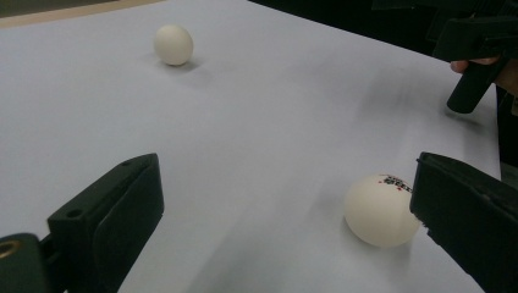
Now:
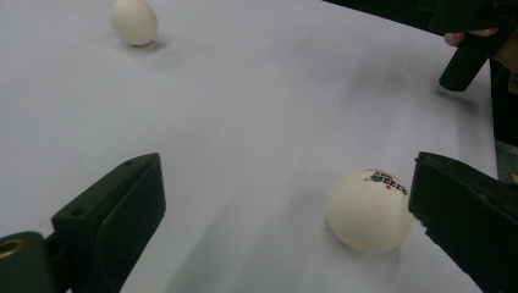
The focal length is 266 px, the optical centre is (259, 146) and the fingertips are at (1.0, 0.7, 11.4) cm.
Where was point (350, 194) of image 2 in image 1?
[366, 194]
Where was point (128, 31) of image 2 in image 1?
[167, 52]
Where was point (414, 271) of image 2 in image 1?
[423, 267]
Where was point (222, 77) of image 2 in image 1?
[249, 94]
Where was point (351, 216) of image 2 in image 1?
[367, 213]
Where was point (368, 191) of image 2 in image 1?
[381, 191]
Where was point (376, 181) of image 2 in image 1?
[389, 183]
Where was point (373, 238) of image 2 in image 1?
[386, 233]
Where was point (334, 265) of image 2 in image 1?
[351, 259]
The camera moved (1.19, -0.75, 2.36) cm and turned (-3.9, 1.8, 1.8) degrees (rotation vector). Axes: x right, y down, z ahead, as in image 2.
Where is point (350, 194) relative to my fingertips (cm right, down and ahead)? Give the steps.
Match in image 1: (366, 194)
Lens distortion: small
With the camera's turn undone = (366, 194) rotated by (3.9, -1.8, -1.8) degrees = (357, 172)
Disparity in y = 172 − 194 = -22 px
Pixels from centre = 172 − 146 = 26 px
Depth = (focal length × move down − pixels from centre × move ahead) / disparity = (266 × (-0.75) − 26 × 2.36) / (-22) = (-199.5 − 61.36) / (-22) = -260.86 / (-22) = 11.9 cm
Right of the camera = (x − centre x) × depth / focal length = (350 − 259) × 11.9 / 266 = 4.1 cm
Down from the camera = (y − centre y) × depth / focal length = (194 − 146) × 11.9 / 266 = 2.1 cm
Offset = (right, down, depth) − fingertips = (4.1, 2.1, 11.9) − (1.0, 0.7, 11.4) = (3.1, 1.4, 0.5) cm
Between the fingers? maybe
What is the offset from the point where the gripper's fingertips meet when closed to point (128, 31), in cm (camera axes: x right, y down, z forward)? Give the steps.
Match in image 1: (167, 52)
Lens distortion: small
With the camera's turn undone = (167, 52) rotated by (3.9, -1.8, -1.8) degrees = (152, 33)
Disparity in x = 152 − 128 = 24 px
Pixels from centre = 152 − 259 = -107 px
Depth = (focal length × move right − pixels from centre × move ahead) / disparity = (266 × 1.19 − (-107) × 2.36) / 24 = (316.54 − (-252.52)) / 24 = 569.06 / 24 = 23.7 cm
Right of the camera ≈ -11.8 cm
Down from the camera ≈ -10.5 cm
Offset = (right, down, depth) − fingertips = (-11.8, -10.5, 23.7) − (1.0, 0.7, 11.4) = (-12.8, -11.2, 12.3) cm
Between the fingers? no
